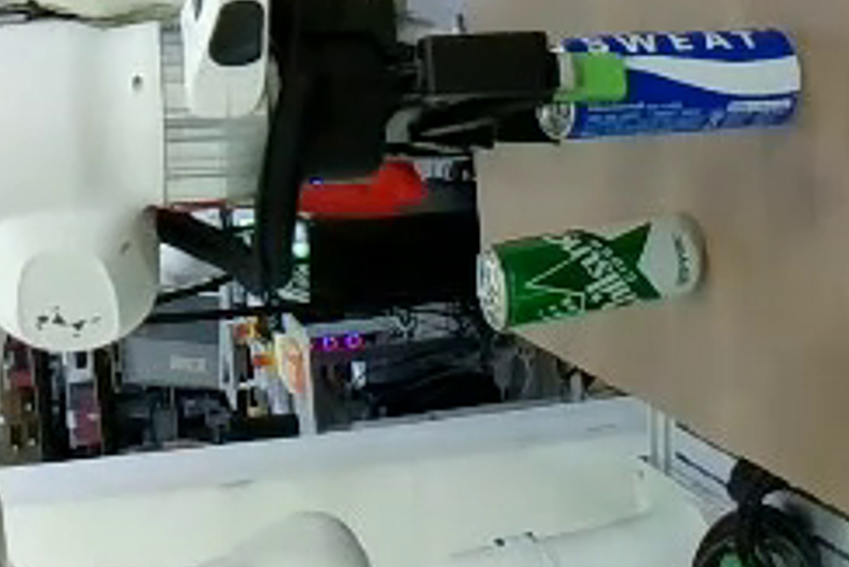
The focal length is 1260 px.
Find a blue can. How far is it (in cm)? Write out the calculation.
Location: (701, 78)
Endpoints: (666, 34), (672, 134)
Span in the image = √((672 − 666)² + (134 − 34)²) = 100 px
True span ≈ 5.1 cm
Distance = focal length × true span ÷ span in the image = 1260 × 5.1 ÷ 100 = 64.3 cm
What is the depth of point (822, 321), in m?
0.624
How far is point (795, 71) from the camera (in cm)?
61.8
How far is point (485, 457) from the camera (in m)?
2.131
